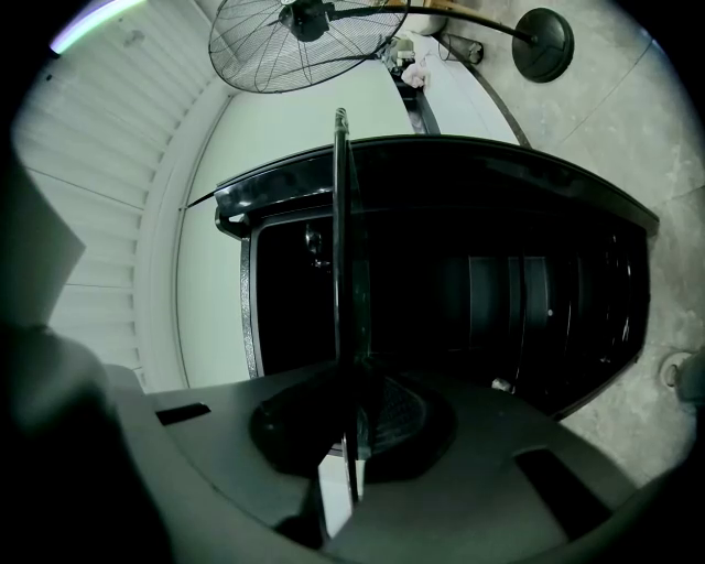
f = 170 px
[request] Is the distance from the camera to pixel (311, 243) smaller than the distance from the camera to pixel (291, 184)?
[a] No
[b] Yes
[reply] a
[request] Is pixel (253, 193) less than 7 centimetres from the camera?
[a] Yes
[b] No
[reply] b
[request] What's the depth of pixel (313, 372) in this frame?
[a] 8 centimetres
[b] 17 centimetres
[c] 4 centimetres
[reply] a
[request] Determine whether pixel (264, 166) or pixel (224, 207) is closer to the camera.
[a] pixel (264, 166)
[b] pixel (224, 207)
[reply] a
